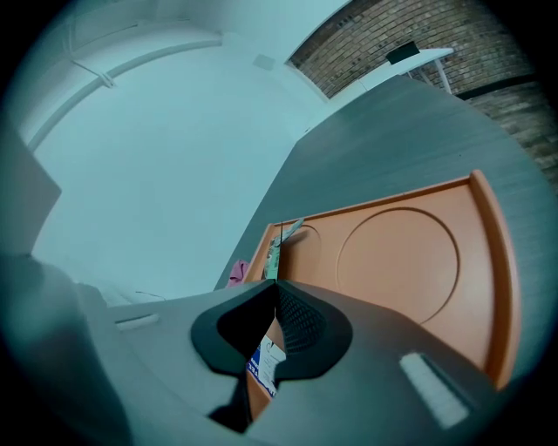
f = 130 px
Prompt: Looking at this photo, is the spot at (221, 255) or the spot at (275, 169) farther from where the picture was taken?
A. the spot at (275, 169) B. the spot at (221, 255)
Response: A

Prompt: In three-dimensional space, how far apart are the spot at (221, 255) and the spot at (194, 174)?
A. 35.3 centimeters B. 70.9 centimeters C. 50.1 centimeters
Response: A

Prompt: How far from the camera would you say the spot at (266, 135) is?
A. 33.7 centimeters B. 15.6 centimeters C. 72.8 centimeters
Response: C

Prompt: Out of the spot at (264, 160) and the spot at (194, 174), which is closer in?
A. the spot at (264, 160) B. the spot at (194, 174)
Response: B

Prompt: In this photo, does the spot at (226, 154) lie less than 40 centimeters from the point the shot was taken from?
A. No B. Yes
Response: A

